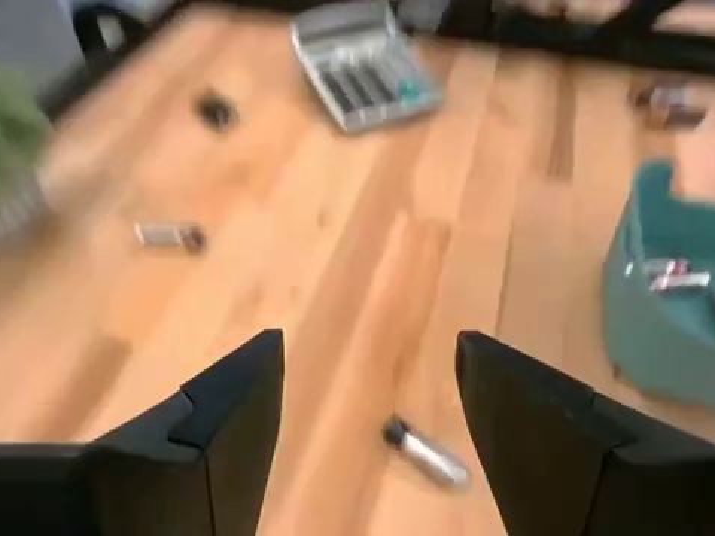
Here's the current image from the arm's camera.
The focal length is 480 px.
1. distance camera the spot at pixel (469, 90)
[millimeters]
524mm
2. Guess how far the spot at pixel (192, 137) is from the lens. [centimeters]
45.9cm
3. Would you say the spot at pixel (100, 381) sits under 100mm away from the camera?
nope
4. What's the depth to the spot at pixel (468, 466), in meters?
0.277m
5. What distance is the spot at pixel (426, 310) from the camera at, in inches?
13.5in
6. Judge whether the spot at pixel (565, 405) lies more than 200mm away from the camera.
nope
